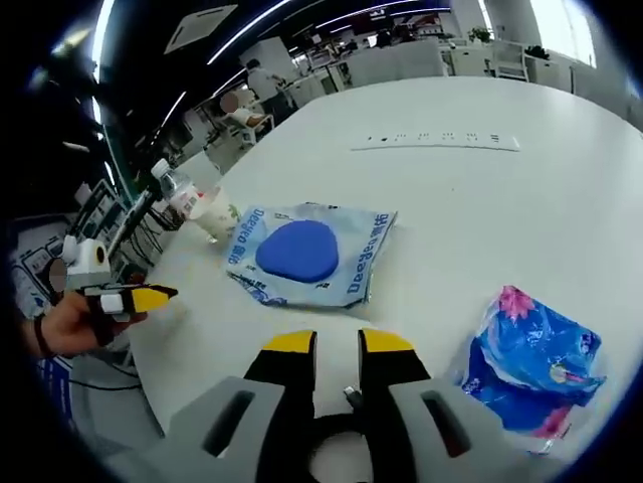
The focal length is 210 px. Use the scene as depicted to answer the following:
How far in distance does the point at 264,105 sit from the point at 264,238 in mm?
3780

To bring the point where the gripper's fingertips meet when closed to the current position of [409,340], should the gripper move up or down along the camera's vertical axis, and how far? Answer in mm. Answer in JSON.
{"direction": "down", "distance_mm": 23}

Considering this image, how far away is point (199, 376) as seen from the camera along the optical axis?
17.3 cm

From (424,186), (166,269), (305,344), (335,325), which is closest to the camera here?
(305,344)

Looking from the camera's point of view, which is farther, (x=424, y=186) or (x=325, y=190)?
(x=325, y=190)

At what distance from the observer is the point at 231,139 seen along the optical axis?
161.17 inches

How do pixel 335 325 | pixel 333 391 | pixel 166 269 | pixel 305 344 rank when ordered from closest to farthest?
pixel 305 344 < pixel 333 391 < pixel 335 325 < pixel 166 269

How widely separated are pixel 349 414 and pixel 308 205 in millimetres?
228

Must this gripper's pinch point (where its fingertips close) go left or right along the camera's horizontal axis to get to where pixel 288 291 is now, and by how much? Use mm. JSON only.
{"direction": "left", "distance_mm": 54}

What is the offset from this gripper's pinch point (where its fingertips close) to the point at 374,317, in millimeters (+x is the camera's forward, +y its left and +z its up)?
(33, -23, -11)

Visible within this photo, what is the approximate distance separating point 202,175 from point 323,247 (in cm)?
202.6

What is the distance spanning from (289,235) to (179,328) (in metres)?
0.23

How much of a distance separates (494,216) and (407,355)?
6.89 inches

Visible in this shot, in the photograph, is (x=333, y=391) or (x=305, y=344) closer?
(x=305, y=344)

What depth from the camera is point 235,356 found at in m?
0.18

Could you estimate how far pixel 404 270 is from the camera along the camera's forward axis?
0.583 feet

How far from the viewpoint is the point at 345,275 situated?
0.18 metres

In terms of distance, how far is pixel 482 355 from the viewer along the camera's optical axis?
3.38 inches

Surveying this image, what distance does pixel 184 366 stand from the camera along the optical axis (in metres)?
0.19

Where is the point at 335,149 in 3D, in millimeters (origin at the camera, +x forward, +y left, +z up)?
(386, -6, 166)

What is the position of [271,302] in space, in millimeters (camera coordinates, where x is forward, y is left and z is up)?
(204, 62, -68)

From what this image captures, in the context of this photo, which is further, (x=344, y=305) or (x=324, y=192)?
(x=324, y=192)

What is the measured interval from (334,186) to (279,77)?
3795mm

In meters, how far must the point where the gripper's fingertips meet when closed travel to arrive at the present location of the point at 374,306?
0.05

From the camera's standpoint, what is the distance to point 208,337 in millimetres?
208

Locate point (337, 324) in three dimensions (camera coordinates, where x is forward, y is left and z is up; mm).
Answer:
(169, -4, -75)

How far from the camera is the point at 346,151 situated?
0.36m
